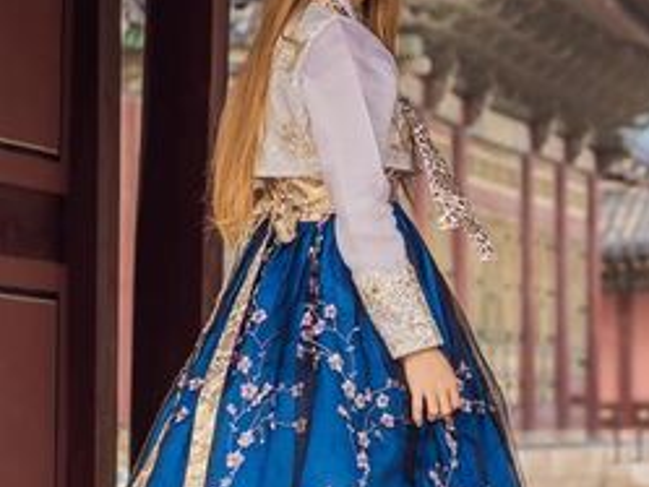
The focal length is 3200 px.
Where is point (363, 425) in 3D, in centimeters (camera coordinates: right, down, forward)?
(5, 24, 415)

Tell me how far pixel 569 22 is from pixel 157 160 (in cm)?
1319

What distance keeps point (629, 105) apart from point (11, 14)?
1859cm

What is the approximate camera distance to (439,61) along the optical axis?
63.8 feet

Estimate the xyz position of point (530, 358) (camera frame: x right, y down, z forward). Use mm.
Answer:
(1444, 804, 22445)

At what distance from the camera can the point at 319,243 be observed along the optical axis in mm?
4284

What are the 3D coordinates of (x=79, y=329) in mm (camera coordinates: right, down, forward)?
(-474, 166, 6218)

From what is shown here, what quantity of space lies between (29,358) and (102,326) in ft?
0.86

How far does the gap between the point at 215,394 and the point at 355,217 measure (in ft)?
1.01

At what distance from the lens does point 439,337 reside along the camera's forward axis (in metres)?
4.12

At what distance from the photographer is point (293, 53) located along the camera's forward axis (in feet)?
14.0

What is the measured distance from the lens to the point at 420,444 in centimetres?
419

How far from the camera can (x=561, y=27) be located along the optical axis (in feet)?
69.0

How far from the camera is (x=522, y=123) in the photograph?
72.5 feet

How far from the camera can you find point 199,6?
8.08m

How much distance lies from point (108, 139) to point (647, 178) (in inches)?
841

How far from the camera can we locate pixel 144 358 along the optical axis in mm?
7979
